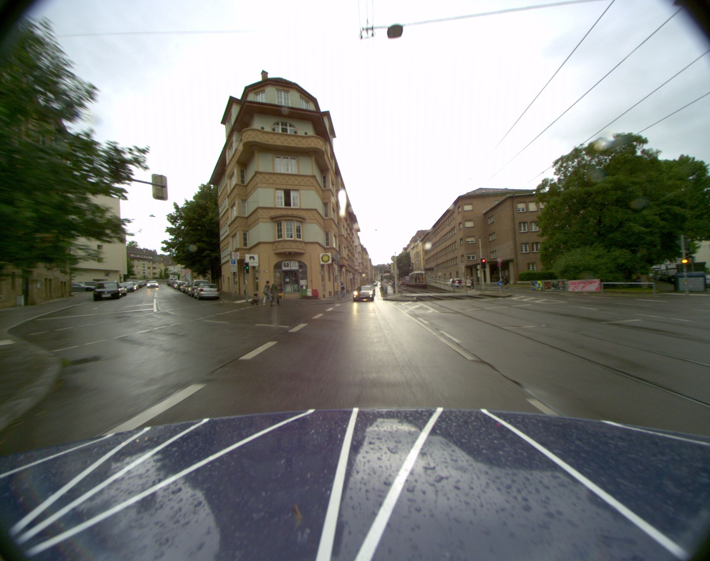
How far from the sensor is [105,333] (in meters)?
9.09

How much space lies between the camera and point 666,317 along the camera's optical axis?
8334mm

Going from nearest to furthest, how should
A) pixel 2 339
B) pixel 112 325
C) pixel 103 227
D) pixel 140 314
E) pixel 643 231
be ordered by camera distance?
pixel 103 227 → pixel 2 339 → pixel 112 325 → pixel 140 314 → pixel 643 231

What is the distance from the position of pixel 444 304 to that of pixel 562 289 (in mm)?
14655

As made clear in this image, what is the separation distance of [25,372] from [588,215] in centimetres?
3623

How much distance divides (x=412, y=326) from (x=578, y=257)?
22.7 metres

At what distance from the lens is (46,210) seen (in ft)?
11.6

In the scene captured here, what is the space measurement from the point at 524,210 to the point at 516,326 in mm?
40967

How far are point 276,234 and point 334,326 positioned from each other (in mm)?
15515

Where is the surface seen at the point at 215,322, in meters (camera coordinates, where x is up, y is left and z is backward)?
(-1.69, 6.10, -10.83)

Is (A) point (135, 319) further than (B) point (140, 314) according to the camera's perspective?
No

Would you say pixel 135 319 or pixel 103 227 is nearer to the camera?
pixel 103 227

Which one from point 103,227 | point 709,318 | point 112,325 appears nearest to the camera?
point 103,227

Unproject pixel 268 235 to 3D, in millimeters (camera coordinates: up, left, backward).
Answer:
(4305, 7868, -22402)

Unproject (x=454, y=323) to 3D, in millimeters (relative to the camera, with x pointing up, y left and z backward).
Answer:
(-1474, -3595, -9112)

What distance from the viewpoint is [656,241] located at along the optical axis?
848 inches

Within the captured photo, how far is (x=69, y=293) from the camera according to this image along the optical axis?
90.3ft

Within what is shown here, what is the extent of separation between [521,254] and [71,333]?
160 ft

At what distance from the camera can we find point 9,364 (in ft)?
18.3

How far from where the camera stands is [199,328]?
31.4 ft

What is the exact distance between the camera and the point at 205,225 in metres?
36.5

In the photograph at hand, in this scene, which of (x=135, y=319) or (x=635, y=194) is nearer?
(x=135, y=319)

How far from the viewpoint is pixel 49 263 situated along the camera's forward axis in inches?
158
